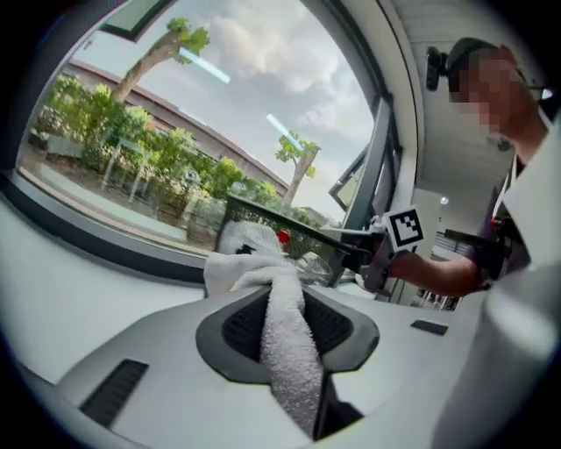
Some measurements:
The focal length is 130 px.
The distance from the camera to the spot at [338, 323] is 0.060 metres.
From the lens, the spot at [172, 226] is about 0.400 metres away.
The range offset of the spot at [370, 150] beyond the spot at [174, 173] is 0.539 metres.
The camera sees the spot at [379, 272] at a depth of 0.194 metres.
